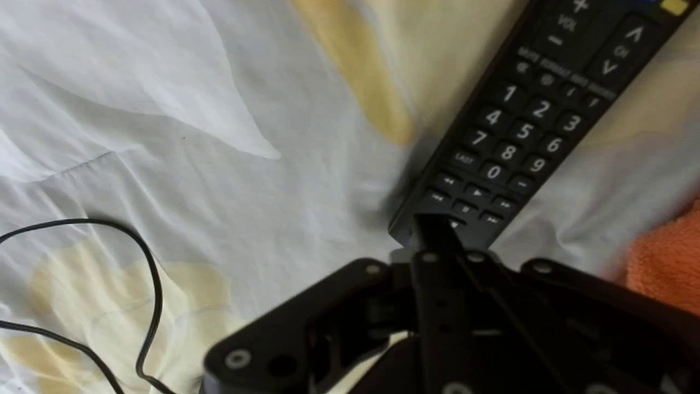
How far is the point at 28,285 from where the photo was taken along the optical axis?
0.300 meters

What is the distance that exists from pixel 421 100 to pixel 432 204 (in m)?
0.048

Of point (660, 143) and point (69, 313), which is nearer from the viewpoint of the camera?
point (660, 143)

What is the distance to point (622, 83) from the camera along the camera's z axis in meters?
0.152

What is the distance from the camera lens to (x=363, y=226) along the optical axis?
21.9 cm

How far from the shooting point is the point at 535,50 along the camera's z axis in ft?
0.485

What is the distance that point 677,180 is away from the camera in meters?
0.176

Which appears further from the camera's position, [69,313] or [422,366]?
[69,313]

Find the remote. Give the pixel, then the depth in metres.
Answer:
(514,126), 0.164 metres

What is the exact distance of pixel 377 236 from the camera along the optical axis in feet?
0.722

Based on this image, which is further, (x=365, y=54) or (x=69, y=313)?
(x=69, y=313)

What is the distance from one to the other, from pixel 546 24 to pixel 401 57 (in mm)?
55

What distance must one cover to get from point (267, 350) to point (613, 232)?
18.0 centimetres

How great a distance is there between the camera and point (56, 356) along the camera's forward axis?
34.3 centimetres

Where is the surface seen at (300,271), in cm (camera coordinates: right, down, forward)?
(-3.2, 4.4, 24.4)

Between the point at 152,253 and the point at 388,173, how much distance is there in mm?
166

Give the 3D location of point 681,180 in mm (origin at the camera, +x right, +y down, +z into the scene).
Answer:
(143, -8, 176)

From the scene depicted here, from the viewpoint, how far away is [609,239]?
19.6 centimetres
